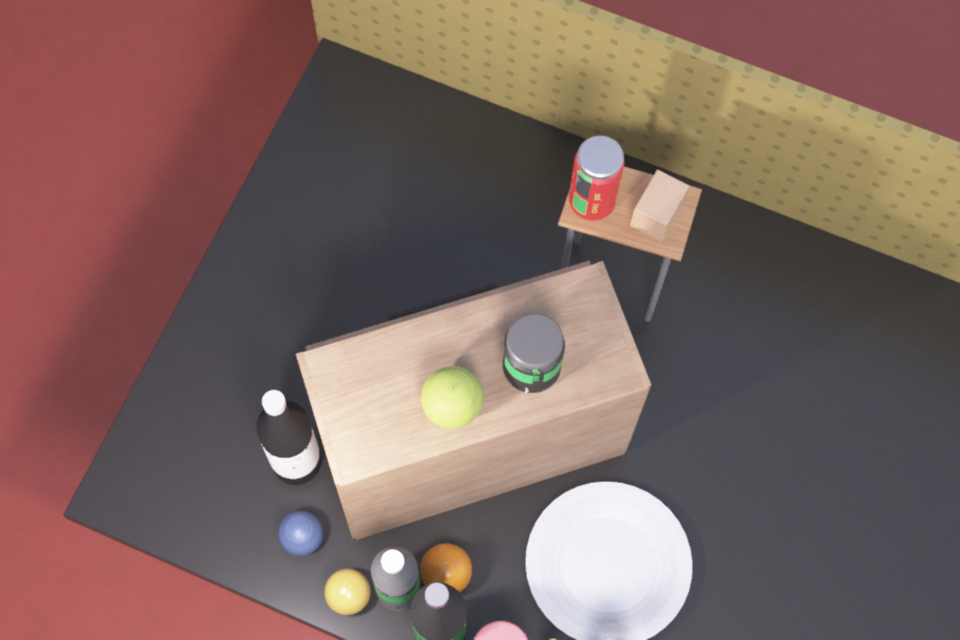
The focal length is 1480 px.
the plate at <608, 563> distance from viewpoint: 7.3 ft
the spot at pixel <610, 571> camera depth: 7.3 ft
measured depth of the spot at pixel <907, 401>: 7.6 ft
